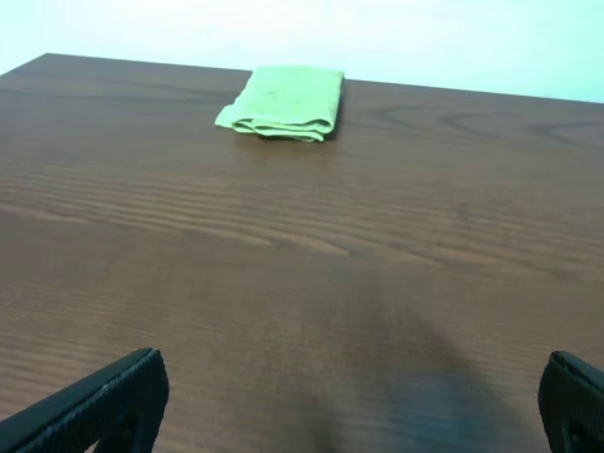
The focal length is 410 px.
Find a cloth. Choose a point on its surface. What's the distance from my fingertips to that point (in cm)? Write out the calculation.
Where the fingertips would meet: pixel (346, 372), depth ≈ 9.5 cm
Cloth: pixel (285, 106), depth ≈ 45.6 cm
Ahead = object depth - fingertip depth = 45.6 - 9.5 = 36.1 cm
Right of the fingertips ≈ -7.2 cm
Down from the fingertips ≈ -16.9 cm
Straight-line distance = √(ahead² + right² + down²) = √(36.1² + (-7.2)² + (-16.9)²) = 40.5 cm
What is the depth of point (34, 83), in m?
0.54
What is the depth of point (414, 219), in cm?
36.3
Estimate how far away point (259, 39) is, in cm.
59.5
